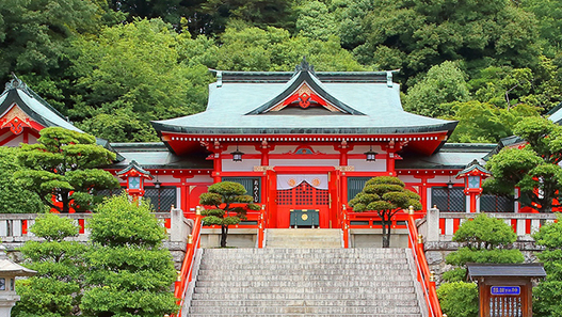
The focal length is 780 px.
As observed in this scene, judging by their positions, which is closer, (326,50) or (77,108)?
(77,108)

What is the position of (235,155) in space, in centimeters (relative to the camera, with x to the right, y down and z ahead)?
(-153, -11, 2623)

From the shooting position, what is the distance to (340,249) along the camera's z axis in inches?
783

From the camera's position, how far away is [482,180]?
24.9 meters

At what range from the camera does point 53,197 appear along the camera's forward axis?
1015 inches

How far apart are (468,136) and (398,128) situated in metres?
12.2

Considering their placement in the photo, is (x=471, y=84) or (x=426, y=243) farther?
(x=471, y=84)

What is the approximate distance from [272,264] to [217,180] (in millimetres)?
7573

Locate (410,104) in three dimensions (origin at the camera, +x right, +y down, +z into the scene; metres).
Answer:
(6.74, -2.84, 40.91)

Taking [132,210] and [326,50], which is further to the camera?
[326,50]

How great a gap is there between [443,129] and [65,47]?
22.9 metres

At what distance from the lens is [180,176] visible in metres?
28.1

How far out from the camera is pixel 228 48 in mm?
44486

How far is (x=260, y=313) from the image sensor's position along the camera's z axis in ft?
57.1

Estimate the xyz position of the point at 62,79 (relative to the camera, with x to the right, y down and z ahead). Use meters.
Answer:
(-11.33, -4.09, 40.92)

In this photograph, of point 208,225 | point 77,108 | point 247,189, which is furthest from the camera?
point 77,108

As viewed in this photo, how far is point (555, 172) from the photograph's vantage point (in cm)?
2155

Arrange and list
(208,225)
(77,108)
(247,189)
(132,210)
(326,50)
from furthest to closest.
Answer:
1. (326,50)
2. (77,108)
3. (247,189)
4. (208,225)
5. (132,210)

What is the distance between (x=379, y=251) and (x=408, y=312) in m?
2.59

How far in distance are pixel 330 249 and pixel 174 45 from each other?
101 ft

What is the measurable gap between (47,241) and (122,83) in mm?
22420

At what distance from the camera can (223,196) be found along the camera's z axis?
22941 mm

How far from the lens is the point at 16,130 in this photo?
2650cm
